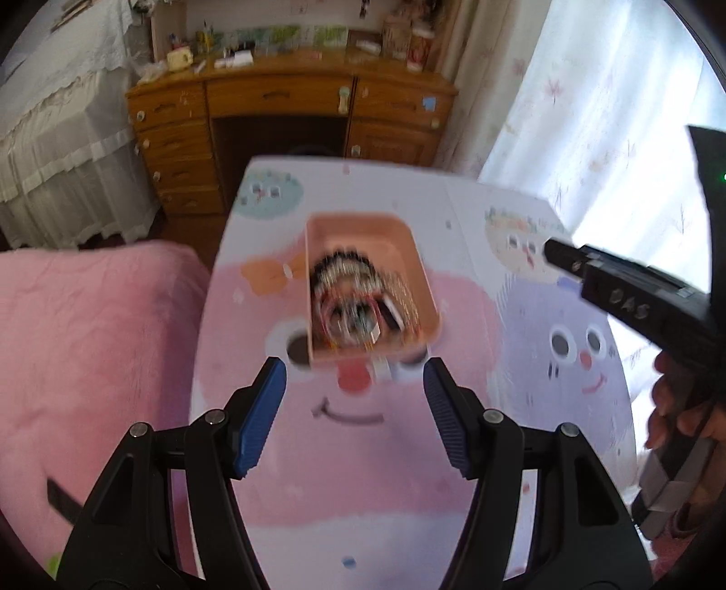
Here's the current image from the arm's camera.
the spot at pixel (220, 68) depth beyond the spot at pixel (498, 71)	4 inches.
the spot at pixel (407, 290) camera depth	13 inches.
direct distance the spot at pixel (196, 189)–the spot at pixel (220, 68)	21 inches.
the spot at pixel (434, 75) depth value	32 inches.
